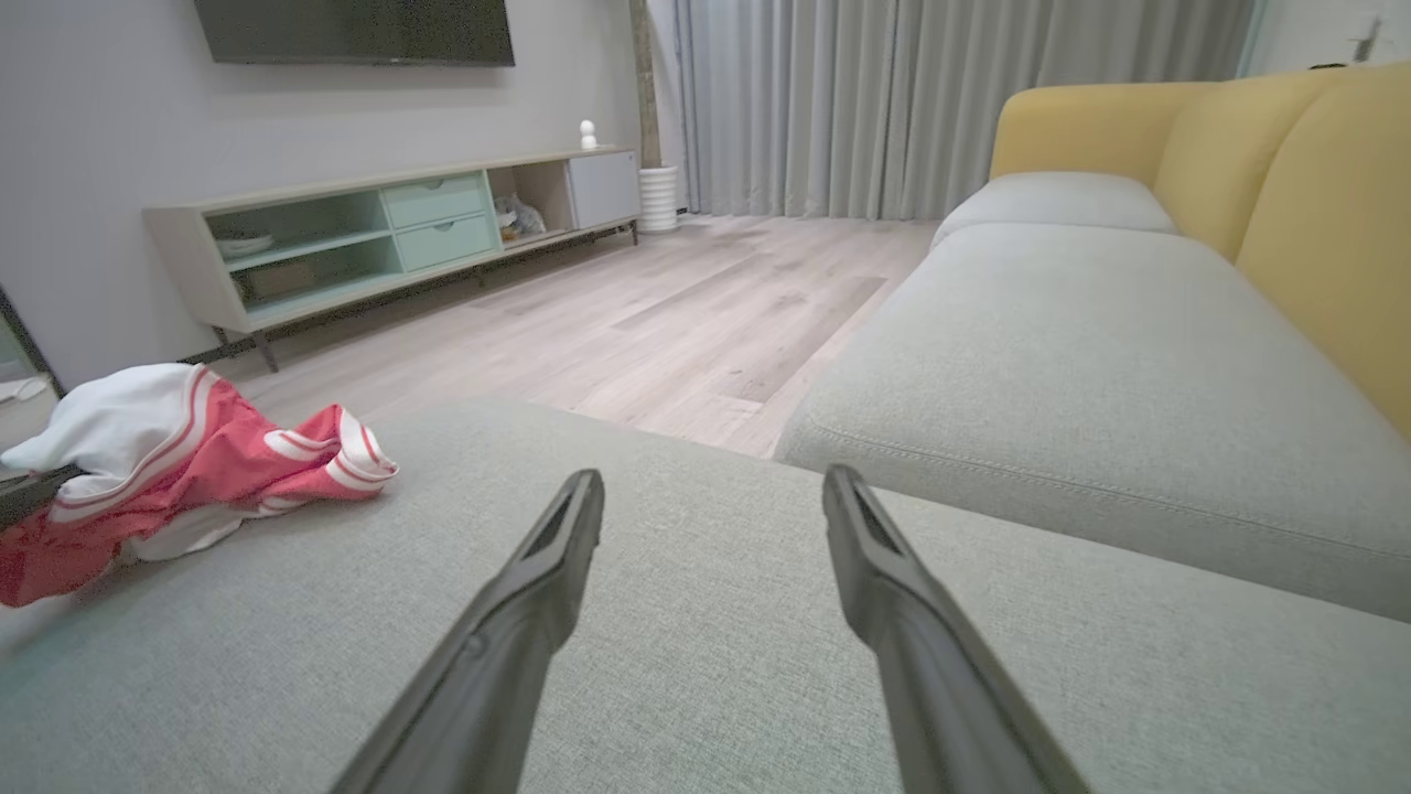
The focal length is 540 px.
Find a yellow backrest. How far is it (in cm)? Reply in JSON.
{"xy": [1301, 200], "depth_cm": 85.0}
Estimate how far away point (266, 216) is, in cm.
177.8
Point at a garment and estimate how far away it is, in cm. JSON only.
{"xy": [187, 464], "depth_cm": 35.4}
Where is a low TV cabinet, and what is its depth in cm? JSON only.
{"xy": [365, 233], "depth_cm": 188.0}
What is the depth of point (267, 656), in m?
0.278
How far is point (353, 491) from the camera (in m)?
0.381
